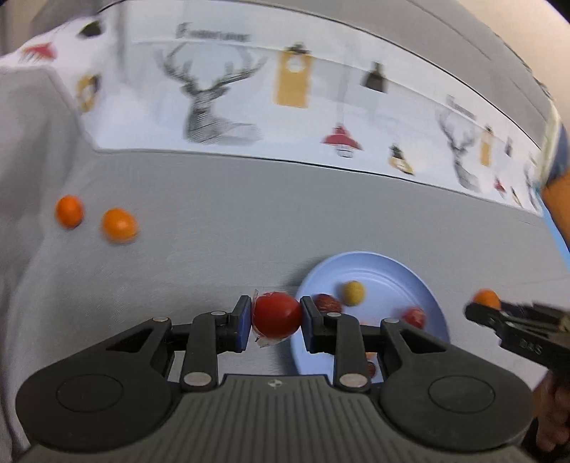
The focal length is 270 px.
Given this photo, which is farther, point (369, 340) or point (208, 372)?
point (369, 340)

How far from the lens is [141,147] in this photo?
1.131 feet

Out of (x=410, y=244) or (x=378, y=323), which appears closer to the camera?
(x=378, y=323)

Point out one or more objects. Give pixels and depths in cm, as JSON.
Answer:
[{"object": "grey-clothed bench", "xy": [249, 214], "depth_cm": 32.4}, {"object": "round red fruit", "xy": [277, 319], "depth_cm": 13.5}]

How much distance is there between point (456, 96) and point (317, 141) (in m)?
0.439

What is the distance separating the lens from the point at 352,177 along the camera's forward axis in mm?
426

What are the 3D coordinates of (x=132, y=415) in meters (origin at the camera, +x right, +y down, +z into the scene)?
(-0.032, 0.039, 0.042)

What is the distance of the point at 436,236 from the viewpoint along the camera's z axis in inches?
15.76

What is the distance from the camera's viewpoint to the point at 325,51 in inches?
16.00

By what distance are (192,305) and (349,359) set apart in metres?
0.199

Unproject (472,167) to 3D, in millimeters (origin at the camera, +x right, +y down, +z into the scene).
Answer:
(553, -200, 585)

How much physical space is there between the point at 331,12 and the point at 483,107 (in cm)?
52.4

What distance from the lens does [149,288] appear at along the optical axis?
0.771ft

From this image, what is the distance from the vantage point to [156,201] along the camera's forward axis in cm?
29.9

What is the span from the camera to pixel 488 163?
607 millimetres

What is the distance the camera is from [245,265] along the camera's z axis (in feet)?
0.923

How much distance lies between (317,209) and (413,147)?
33.9 cm

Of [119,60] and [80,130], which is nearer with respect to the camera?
[80,130]
